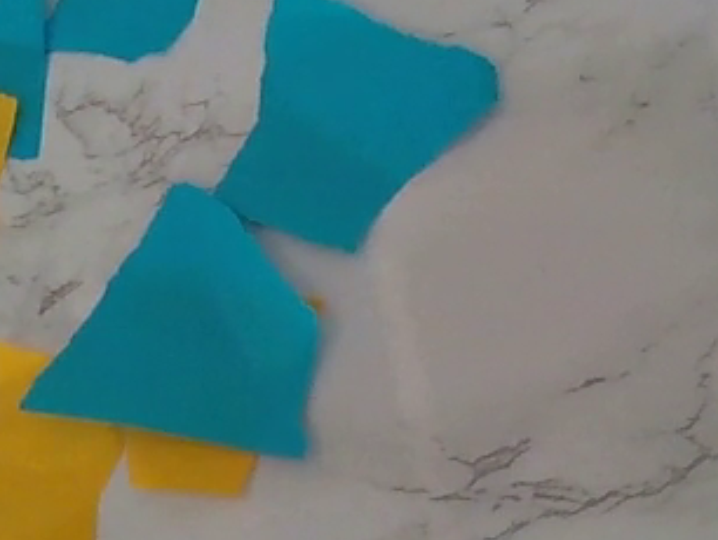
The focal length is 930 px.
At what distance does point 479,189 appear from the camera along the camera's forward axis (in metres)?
0.224

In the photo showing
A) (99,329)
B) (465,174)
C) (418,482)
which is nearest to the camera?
(418,482)

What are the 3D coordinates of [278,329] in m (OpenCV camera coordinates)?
(-0.020, 0.015, 0.228)

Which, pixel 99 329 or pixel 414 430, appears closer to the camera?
pixel 414 430

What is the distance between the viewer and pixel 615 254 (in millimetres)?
207

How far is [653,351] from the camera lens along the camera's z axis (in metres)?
0.198

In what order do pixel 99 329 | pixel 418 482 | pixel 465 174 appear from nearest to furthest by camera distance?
pixel 418 482 < pixel 465 174 < pixel 99 329

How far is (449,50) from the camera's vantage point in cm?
23.7

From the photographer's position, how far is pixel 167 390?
0.762ft

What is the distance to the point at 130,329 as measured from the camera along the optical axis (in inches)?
9.59

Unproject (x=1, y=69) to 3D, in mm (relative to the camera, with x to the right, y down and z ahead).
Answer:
(-110, -61, 291)

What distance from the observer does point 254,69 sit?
10.17 inches

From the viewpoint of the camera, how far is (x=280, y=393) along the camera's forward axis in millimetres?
224

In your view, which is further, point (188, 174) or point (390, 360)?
point (188, 174)

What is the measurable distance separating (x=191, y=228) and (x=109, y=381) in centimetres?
4.5

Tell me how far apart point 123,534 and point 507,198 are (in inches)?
4.94

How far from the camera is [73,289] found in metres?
0.256

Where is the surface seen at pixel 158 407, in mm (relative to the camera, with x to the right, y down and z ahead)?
(-50, 34, 231)

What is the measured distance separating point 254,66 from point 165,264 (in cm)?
6.0

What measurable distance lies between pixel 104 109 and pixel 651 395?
17.3 centimetres

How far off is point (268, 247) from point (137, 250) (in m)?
0.039

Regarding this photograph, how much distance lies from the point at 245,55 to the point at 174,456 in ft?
0.365

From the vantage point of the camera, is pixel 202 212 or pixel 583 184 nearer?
pixel 583 184
